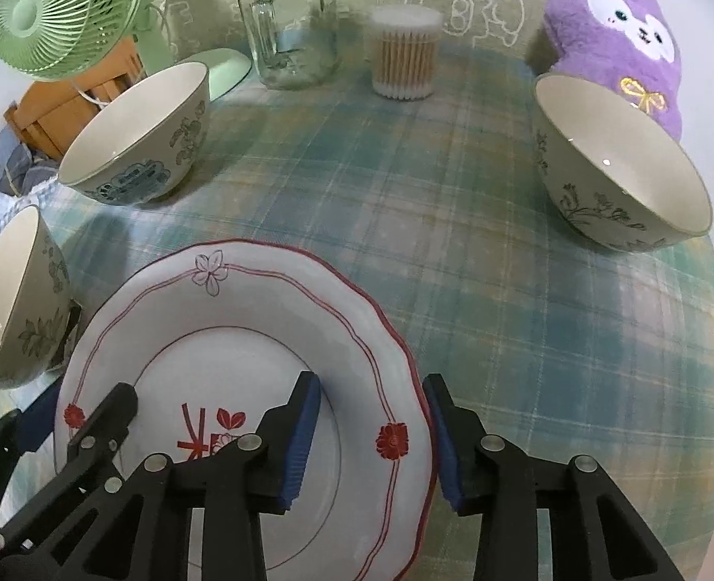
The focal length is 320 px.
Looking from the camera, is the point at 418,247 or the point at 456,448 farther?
the point at 418,247

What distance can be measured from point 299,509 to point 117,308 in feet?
0.414

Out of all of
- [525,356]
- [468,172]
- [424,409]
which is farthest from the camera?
[468,172]

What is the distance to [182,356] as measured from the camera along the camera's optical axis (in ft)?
0.446

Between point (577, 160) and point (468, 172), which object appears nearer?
point (577, 160)

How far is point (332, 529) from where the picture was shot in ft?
0.310

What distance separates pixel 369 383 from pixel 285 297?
50 mm

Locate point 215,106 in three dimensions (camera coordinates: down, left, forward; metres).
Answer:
(-0.178, 0.138, 0.250)

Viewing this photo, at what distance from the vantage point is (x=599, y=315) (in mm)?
138

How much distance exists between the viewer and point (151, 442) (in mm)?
118

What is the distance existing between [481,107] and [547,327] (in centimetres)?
18.8

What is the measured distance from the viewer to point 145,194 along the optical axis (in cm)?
16.5

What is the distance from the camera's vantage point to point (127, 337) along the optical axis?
0.128m

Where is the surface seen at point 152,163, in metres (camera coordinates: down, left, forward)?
(-0.073, 0.117, 0.145)

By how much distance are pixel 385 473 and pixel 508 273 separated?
0.115 metres

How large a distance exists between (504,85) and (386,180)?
0.185 meters

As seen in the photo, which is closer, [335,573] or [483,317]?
[335,573]

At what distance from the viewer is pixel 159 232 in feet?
0.604

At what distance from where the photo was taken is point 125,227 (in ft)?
0.628

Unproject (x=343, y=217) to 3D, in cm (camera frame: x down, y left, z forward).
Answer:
(-4.1, 0.8, 17.4)

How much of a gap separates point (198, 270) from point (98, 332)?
66mm

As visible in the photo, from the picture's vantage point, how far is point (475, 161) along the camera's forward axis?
18.9 centimetres

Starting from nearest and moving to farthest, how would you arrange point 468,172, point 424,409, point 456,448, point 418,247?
point 456,448 < point 424,409 < point 418,247 < point 468,172
